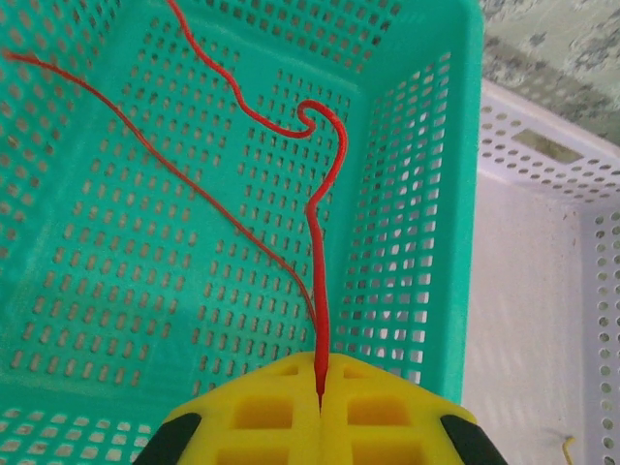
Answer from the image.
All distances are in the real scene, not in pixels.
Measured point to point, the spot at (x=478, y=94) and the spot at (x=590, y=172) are 18 centimeters apart.
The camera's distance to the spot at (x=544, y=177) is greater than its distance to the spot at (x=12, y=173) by 16 centimeters.
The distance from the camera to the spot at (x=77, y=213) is 23 centimeters.
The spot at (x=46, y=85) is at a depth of 21 centimeters.
